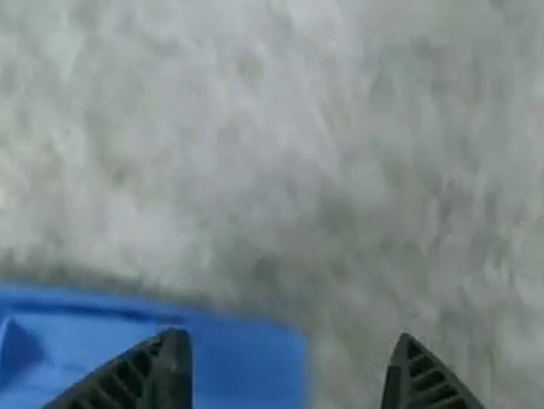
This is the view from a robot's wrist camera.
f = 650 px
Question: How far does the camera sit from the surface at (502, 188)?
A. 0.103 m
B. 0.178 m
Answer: B

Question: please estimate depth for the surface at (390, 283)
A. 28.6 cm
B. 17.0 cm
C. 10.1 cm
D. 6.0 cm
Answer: B

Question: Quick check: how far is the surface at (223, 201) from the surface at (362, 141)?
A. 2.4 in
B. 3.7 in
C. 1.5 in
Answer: C

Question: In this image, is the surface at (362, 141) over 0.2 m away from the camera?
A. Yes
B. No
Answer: B

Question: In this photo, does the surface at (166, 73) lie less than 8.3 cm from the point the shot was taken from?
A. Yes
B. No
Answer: B

